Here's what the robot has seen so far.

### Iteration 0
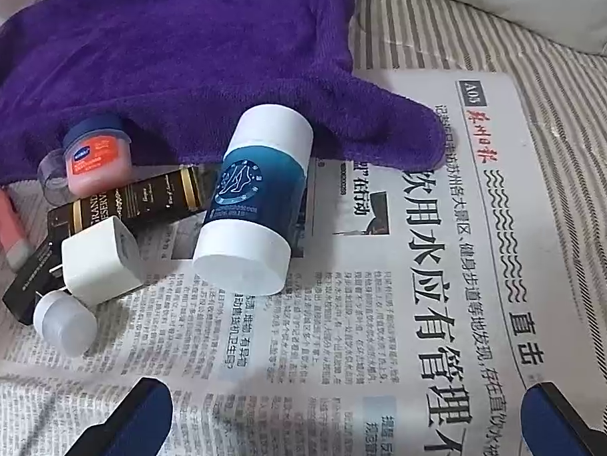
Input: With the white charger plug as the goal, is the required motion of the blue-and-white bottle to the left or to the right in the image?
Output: Left.

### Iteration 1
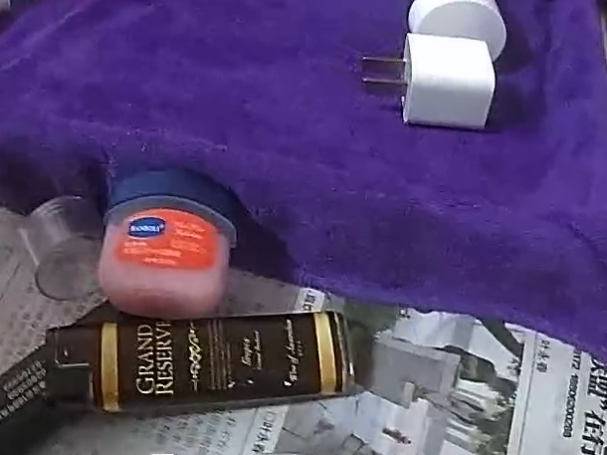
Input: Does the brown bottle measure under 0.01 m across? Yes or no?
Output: No.
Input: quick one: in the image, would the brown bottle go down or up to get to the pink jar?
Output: Up.

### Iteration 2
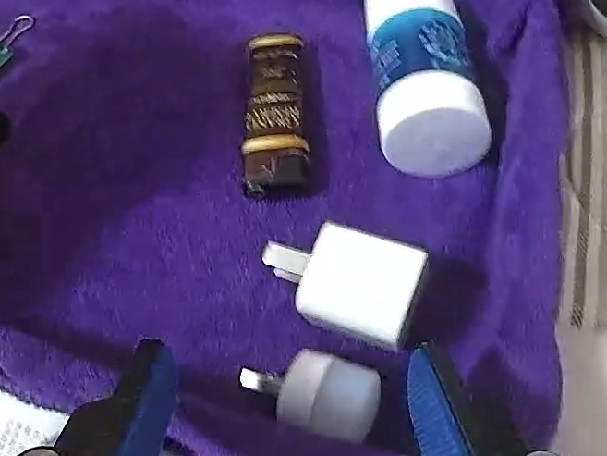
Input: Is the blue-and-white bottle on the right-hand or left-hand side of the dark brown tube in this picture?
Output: Right.
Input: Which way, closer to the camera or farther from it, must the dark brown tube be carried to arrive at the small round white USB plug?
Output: Closer.
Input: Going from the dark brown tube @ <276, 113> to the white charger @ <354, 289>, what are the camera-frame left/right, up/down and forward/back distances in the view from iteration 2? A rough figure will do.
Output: Right: 0.02 m, down: 0.06 m, back: 0.06 m.
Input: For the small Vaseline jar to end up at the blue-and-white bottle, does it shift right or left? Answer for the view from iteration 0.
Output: Right.
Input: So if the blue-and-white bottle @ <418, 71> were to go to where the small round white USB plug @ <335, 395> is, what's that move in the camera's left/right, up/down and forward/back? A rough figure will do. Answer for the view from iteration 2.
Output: Left: 0.03 m, down: 0.09 m, back: 0.04 m.
